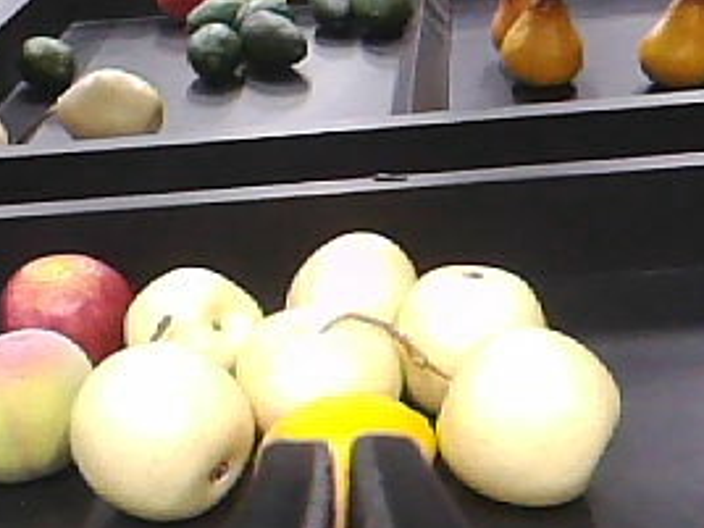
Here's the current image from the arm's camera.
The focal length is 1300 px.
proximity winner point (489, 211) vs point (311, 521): Point (311, 521).
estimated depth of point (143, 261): 832 mm.
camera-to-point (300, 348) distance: 635 mm.
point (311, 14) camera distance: 1509 mm.
